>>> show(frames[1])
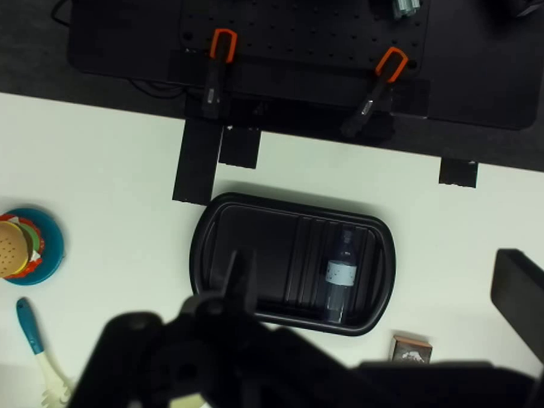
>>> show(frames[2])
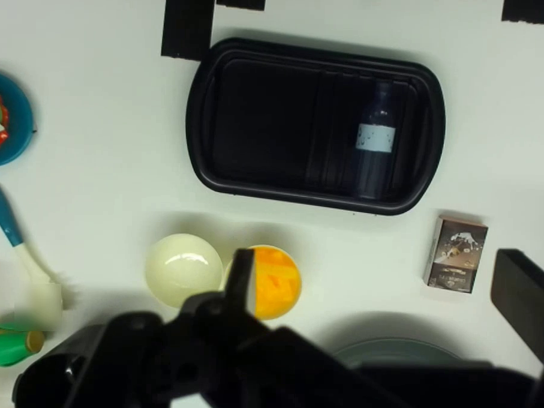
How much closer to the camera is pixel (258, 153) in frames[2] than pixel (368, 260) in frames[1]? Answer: 9.2 cm.
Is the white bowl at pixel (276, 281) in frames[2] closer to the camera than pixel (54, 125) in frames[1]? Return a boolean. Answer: True
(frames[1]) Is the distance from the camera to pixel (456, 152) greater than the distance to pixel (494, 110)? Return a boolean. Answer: True
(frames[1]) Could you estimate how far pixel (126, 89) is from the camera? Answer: Around 139.4 cm.
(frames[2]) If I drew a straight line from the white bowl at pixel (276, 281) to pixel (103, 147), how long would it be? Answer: Around 23.9 cm.
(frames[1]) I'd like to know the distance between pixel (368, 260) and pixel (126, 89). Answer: Around 109.7 cm.
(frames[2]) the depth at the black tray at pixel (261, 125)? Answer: Around 46.8 cm.
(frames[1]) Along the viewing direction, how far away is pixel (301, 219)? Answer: Around 57.5 cm.
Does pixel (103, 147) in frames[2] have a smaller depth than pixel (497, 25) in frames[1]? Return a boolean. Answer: True
